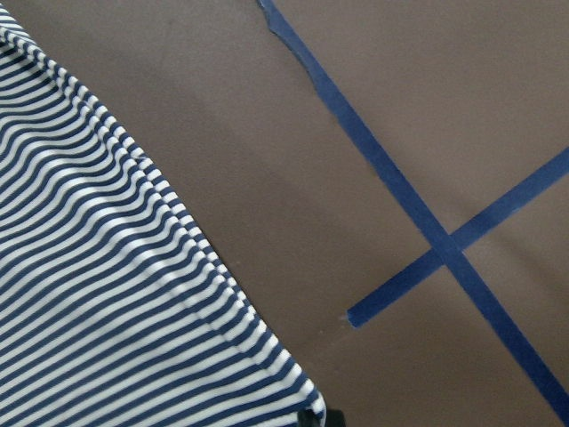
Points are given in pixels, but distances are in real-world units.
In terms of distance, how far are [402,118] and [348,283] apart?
8.6 cm

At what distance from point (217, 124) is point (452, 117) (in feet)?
0.39

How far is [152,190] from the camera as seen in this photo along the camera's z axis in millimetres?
190

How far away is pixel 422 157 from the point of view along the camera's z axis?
8.06 inches

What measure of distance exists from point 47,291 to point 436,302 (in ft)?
0.59

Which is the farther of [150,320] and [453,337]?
[453,337]

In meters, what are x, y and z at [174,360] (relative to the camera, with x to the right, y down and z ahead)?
(-0.045, 0.061, 0.169)

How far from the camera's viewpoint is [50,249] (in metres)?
0.19

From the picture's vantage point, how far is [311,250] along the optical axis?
8.12 inches

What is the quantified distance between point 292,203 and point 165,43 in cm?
10.6

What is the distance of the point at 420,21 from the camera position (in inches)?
8.14

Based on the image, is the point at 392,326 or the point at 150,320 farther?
the point at 392,326

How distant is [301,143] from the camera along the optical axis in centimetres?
20.8

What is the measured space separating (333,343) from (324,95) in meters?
0.12

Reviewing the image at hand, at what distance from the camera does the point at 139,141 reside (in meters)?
0.21

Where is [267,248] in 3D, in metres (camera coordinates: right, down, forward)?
(-0.009, 0.018, 0.207)

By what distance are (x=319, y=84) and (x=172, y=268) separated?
115mm

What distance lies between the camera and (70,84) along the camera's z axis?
0.20 metres

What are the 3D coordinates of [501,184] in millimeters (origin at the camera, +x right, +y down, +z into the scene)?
(107, -14, 202)

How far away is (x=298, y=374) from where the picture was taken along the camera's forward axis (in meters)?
0.16

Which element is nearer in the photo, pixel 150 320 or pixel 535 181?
pixel 150 320
